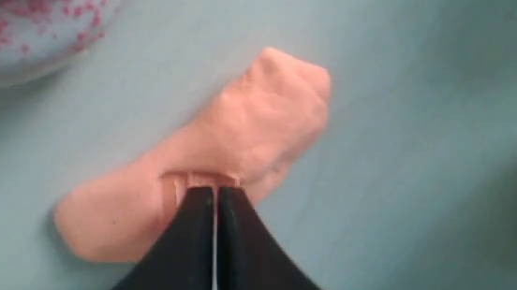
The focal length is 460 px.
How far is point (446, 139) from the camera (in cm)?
14.5
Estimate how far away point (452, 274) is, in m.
0.157
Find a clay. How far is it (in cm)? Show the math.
Pixel: (243, 142)
Endpoints: (81, 257), (328, 76)
Apparent size = sqrt((328 - 81)**2 + (257 - 76)**2) = 306 px
Physical size ~ 8.8 cm
Distance = focal length * physical size / apparent size = 460 * 8.8 / 306 = 13.2 cm
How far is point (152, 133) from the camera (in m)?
0.135
